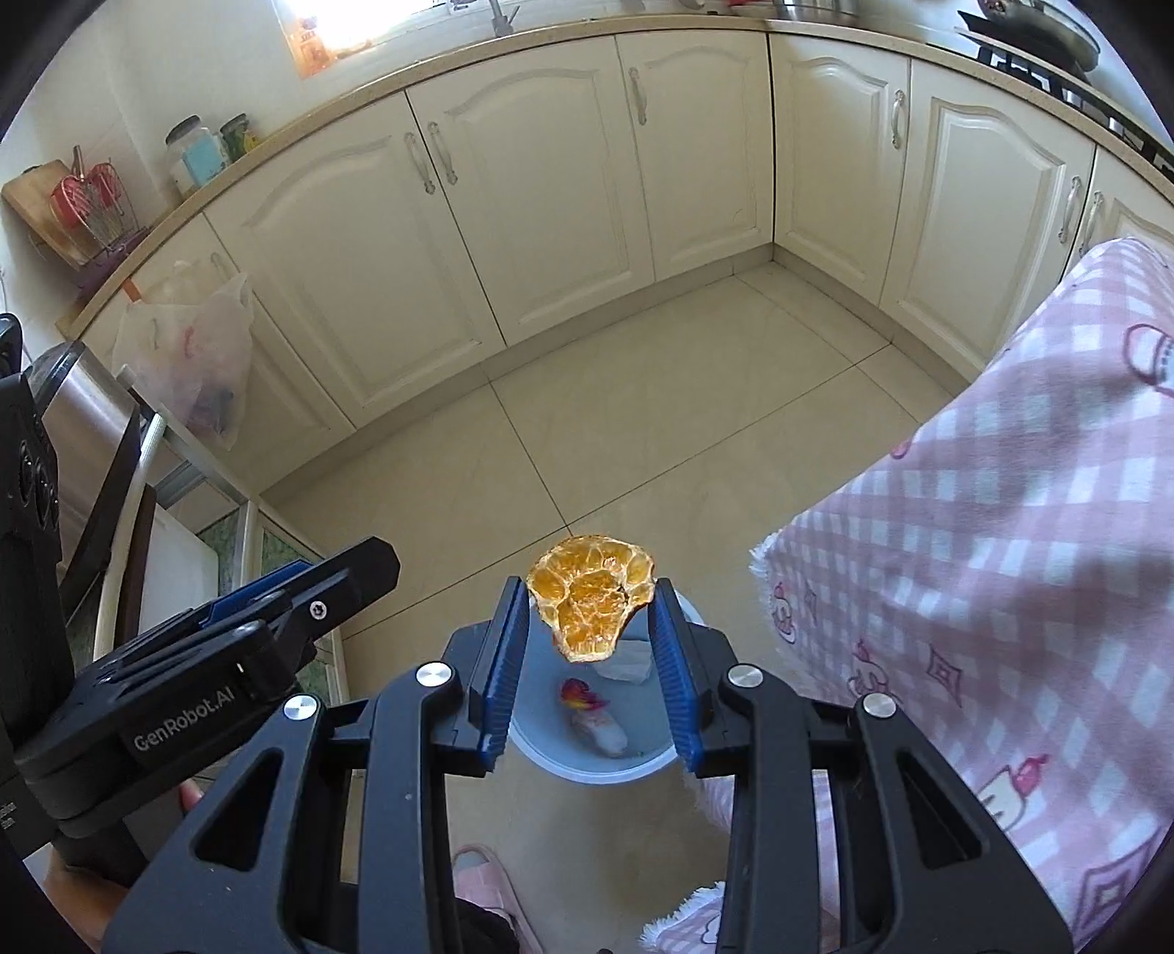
When you look at this picture and think about how far things are from the camera, which would you say is nearer, the bin or the peel?
the peel
How wide should I open the fingers to get around the peel? (in meters)
0.034 m
